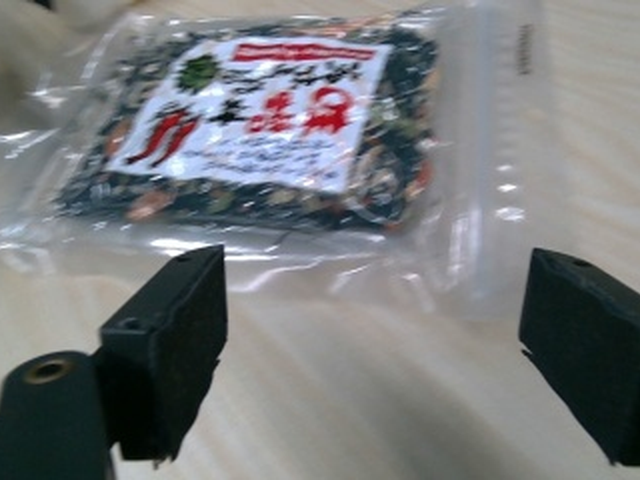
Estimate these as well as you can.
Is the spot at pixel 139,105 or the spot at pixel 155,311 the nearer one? The spot at pixel 155,311
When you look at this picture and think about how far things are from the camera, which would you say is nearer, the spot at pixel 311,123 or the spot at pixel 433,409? The spot at pixel 433,409
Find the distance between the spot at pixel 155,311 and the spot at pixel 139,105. ~7.6 inches
